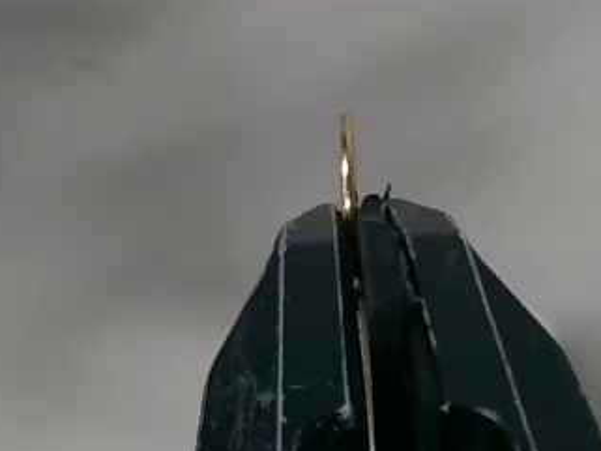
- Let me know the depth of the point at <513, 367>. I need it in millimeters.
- It's about 65 mm away.
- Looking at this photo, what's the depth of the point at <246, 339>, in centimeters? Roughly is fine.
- Depth: 7 cm.
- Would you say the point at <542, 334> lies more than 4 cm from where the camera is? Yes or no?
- Yes
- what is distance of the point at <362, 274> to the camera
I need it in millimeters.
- Estimated at 76 mm.
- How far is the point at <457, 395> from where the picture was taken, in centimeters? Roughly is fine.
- I'd estimate 6 cm.
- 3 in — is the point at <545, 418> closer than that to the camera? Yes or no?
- Yes
